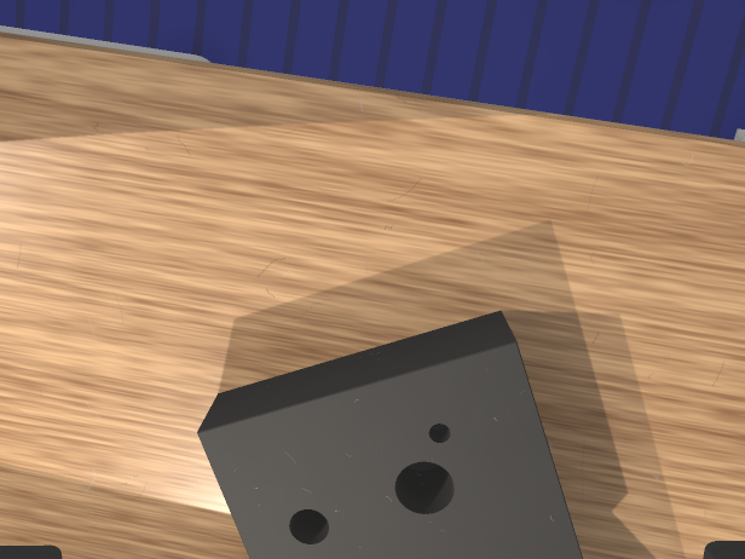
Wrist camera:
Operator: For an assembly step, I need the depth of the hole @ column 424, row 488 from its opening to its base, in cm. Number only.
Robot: 3.4
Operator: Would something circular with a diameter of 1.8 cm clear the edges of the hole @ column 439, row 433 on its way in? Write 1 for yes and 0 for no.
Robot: 0
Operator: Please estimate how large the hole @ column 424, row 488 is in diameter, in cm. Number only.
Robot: 2.4
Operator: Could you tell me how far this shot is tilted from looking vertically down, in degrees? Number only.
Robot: 15
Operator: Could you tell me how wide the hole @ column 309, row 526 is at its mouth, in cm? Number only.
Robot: 1.7
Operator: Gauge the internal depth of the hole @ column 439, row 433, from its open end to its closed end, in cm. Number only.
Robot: 1.1
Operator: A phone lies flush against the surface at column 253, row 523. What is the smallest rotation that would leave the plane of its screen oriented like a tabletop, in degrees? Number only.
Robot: 0
